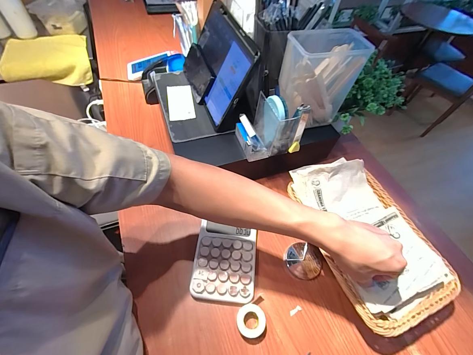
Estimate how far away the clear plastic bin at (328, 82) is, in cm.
47.3
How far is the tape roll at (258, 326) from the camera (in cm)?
37.5
